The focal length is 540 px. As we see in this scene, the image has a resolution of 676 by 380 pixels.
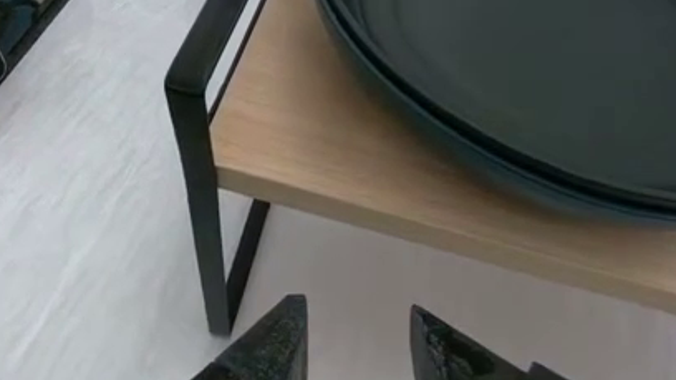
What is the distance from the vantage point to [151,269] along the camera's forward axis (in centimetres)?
28.5

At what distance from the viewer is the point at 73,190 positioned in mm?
302

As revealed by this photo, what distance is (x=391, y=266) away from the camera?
12.37 inches

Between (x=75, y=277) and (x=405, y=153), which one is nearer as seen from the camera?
(x=405, y=153)

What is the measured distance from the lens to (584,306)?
32.4 cm

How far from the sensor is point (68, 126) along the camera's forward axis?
0.326 metres

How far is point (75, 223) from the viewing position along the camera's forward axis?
0.291 m

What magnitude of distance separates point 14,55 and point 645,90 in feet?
1.186

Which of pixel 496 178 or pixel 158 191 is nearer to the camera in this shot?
pixel 496 178

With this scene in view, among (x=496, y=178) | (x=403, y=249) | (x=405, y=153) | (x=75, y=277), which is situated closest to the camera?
(x=496, y=178)

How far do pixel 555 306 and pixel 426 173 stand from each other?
19.2 cm

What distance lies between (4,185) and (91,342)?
11.2cm

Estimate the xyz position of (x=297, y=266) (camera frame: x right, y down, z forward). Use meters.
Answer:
(-0.024, 0.043, 0.302)

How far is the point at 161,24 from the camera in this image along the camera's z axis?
0.393 meters

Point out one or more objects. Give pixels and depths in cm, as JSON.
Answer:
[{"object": "dark teal plate", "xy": [463, 153], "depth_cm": 14.9}]

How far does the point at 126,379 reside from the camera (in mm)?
250

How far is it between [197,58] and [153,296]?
17.6 centimetres

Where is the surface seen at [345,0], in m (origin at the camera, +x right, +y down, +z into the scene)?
(0.002, -0.059, 0.173)
